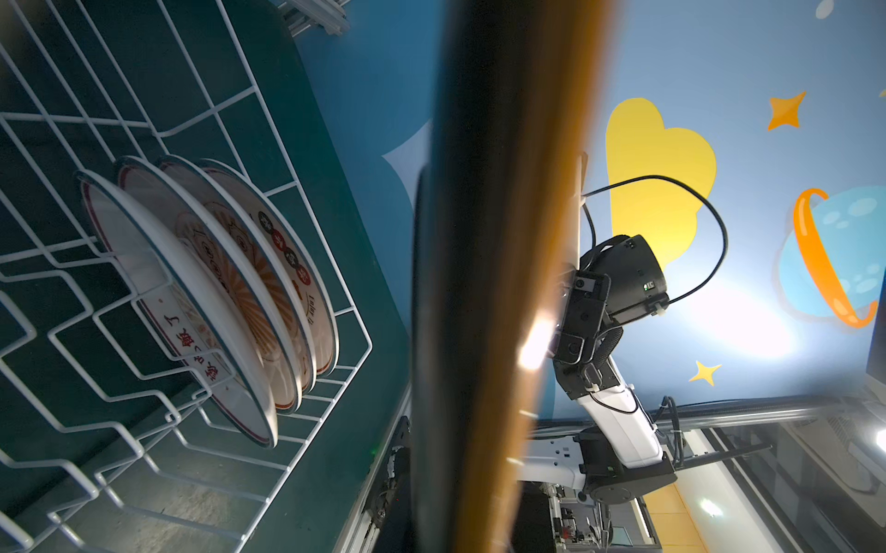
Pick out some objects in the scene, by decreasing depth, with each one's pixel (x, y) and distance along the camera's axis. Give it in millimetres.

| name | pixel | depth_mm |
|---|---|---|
| white patterned plate | [166, 330] | 275 |
| white patterned plate | [300, 267] | 210 |
| white patterned plate | [238, 223] | 189 |
| white patterned plate | [182, 214] | 178 |

